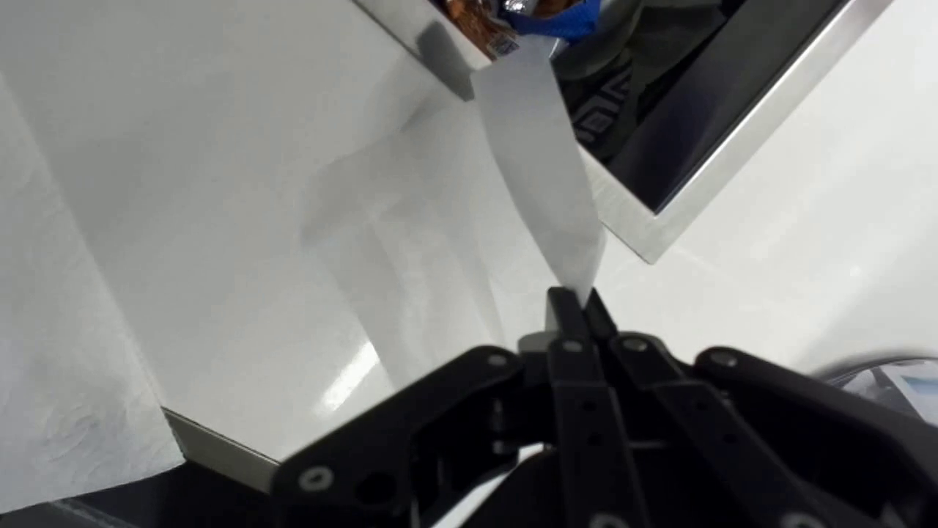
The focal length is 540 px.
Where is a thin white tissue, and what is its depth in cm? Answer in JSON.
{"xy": [539, 162], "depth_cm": 17.8}
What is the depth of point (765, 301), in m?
0.276
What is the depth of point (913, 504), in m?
0.088
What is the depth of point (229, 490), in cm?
25.4
